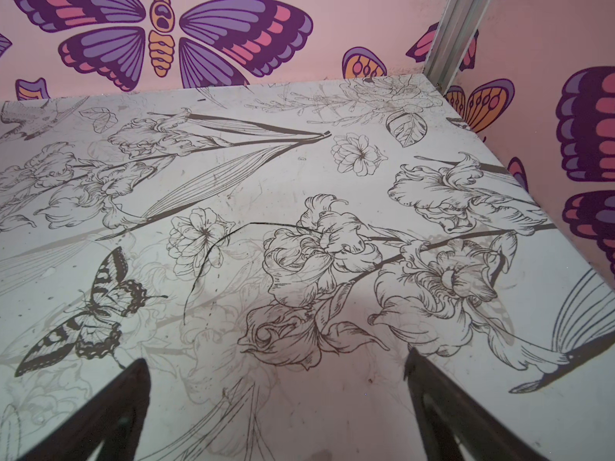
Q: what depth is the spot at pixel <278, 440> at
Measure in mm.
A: 139 mm
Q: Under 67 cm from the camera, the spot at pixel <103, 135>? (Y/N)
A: Y
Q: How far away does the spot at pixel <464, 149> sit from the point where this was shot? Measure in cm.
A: 29.2 cm
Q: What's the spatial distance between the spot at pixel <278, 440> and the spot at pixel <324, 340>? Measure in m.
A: 0.056 m
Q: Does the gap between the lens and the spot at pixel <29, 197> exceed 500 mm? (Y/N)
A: N
